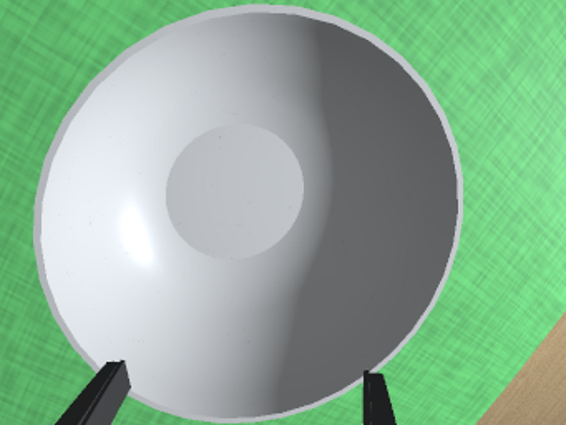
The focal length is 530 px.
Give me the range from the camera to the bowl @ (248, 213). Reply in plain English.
Roughly 0.272 meters from the viewpoint.
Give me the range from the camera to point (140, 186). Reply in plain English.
Roughly 0.249 meters from the viewpoint.
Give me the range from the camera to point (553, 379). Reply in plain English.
Roughly 1.695 meters from the viewpoint.
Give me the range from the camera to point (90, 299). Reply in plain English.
Roughly 0.219 meters from the viewpoint.
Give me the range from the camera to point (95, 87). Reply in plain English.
Roughly 0.170 meters from the viewpoint.
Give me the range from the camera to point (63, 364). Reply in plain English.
Roughly 0.273 meters from the viewpoint.
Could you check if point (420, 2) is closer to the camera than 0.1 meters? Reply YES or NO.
NO.
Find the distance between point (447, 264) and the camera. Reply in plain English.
About 0.229 meters from the camera.
